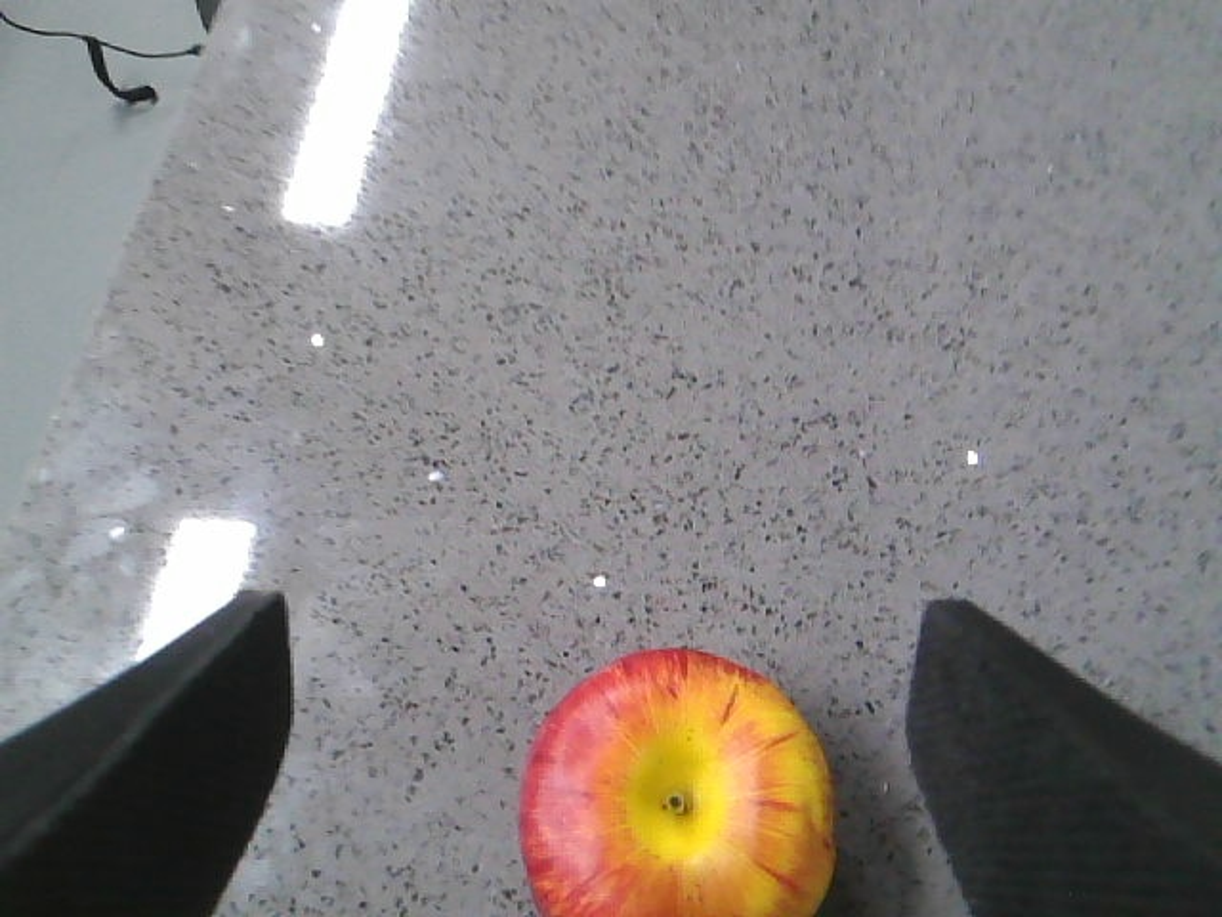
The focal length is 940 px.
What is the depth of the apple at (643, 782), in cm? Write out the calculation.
Physical size ~ 6.7 cm
Endpoints: (524, 782), (829, 782)
Apparent size = 829 - 524 = 305 px
Depth = focal length * physical size / apparent size = 940 * 6.7 / 305 = 20.6 cm
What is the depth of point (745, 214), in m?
0.35
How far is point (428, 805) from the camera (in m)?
0.26
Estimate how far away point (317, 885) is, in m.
0.25
